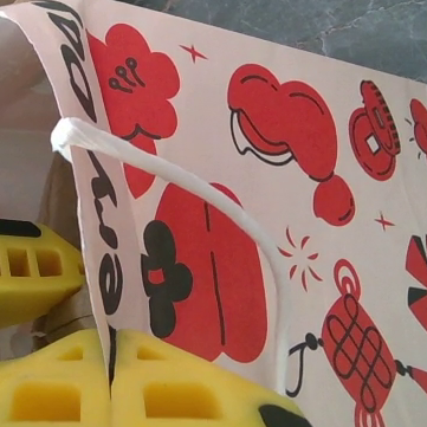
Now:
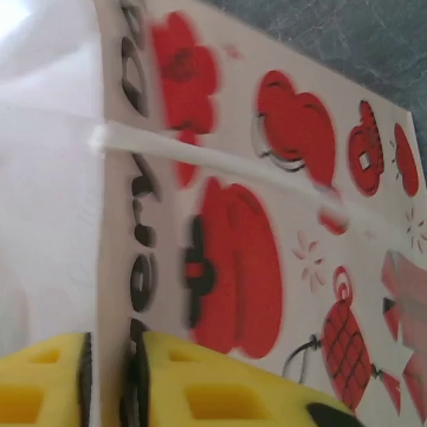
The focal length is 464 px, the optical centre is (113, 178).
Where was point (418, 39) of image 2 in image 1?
out of view
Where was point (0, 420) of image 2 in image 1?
on the gripper
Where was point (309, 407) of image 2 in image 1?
on the gripper
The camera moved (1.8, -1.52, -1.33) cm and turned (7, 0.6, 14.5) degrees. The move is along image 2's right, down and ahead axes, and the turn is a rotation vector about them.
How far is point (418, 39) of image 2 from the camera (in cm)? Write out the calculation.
Match in image 1: out of view, so can't triangulate
Depth: about 28.2 cm
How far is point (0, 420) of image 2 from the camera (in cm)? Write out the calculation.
Match in image 1: it moves with the camera, so can't triangulate
Depth: about 7.0 cm
